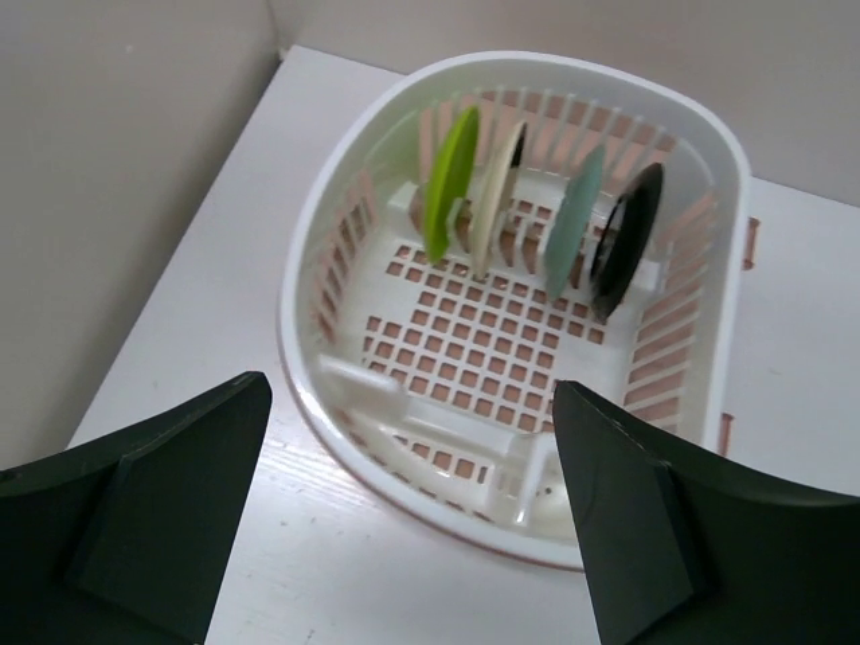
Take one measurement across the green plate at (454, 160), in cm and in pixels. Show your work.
Actual size ≈ 13.1 cm
Edges: (426, 250), (474, 106)
Size in pixels = √((474 - 426)² + (250 - 106)²) = 152 px
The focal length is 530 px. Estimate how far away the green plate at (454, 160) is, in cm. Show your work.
Distance = focal length · actual size / size in pixels = 530 · 13.1 / 152 = 45.7 cm
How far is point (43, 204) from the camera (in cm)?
40.5
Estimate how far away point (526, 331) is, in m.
0.538
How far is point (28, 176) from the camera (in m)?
0.385
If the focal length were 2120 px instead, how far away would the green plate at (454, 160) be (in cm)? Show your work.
Distance = focal length · actual size / size in pixels = 2120 · 13.1 / 152 = 182.7 cm
